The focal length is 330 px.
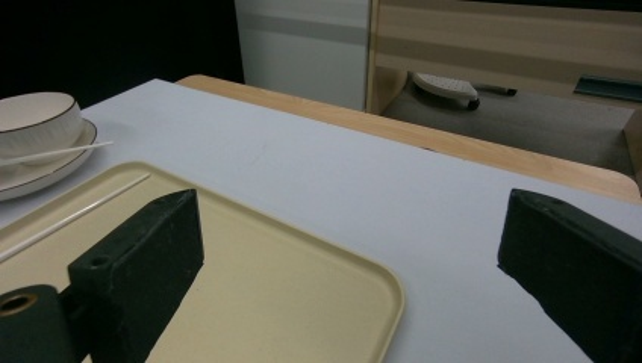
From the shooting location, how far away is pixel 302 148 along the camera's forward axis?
442 millimetres

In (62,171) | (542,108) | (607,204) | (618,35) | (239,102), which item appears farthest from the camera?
(542,108)

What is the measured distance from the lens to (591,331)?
0.218 ft

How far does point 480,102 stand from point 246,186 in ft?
5.93

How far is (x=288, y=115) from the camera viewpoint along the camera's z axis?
0.52 metres

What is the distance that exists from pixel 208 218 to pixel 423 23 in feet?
4.14

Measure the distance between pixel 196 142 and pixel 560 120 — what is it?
1849 mm

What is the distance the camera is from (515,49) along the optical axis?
118.4 cm

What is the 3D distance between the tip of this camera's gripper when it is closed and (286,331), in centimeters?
17.2

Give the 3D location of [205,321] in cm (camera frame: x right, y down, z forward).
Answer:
(-8.9, 10.8, 25.2)

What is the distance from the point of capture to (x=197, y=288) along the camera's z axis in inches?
10.83

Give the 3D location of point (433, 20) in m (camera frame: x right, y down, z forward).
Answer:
(0.436, -0.620, 1.261)

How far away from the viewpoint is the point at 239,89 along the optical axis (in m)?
0.64

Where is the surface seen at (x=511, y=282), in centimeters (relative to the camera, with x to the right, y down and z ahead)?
(16.0, 8.5, 27.4)

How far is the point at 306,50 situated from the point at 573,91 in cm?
109.0

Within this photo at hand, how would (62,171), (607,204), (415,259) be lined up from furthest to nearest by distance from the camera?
(62,171) > (607,204) > (415,259)

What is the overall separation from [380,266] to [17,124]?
49.9 cm

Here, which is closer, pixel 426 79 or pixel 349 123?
pixel 349 123

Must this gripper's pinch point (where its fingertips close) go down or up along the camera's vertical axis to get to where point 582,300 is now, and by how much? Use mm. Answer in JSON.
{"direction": "down", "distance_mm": 18}

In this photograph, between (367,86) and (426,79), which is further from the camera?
(426,79)

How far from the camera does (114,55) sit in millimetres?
1117

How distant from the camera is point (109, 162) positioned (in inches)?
16.89

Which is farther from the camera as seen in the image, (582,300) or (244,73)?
(244,73)

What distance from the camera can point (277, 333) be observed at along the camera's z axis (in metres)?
0.24

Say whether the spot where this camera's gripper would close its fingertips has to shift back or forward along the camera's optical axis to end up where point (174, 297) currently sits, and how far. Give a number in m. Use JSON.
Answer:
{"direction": "back", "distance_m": 0.034}

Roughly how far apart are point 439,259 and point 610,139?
5.714 ft

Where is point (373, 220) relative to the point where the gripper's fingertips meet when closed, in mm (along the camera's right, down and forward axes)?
(45, 33, 224)
